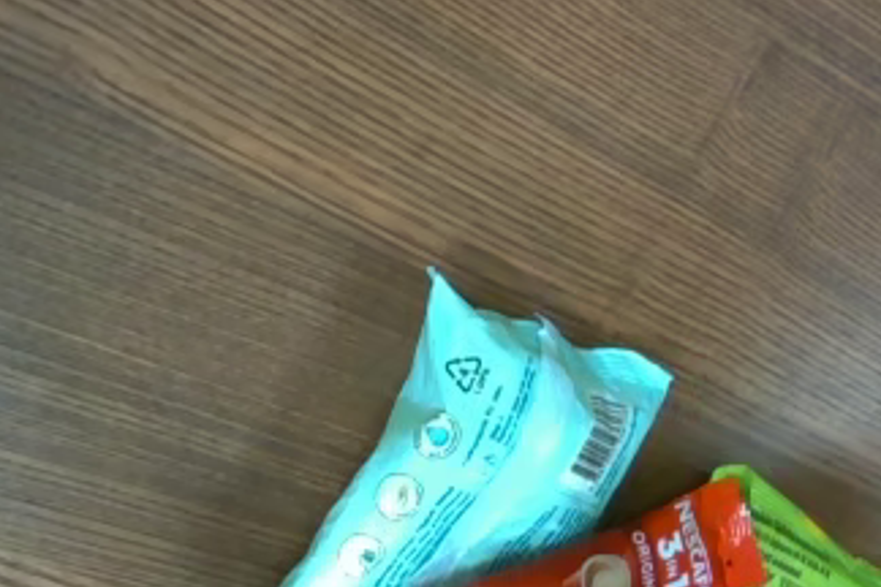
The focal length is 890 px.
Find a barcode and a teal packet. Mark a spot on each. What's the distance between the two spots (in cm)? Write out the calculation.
Barcode: at (605, 444), depth ≈ 24.1 cm
Teal packet: at (488, 476), depth ≈ 22.9 cm
Difference across the image ≈ 3.5 cm
Depth difference = 24.1 - 22.9 = 1.2 cm
Total distance = sqrt(difference across the image^2 + depth difference^2) = sqrt(3.5^2 + 1.2^2) = 3.7 cm
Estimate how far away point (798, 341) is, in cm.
28.0
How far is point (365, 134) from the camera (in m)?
0.229
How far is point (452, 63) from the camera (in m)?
0.229
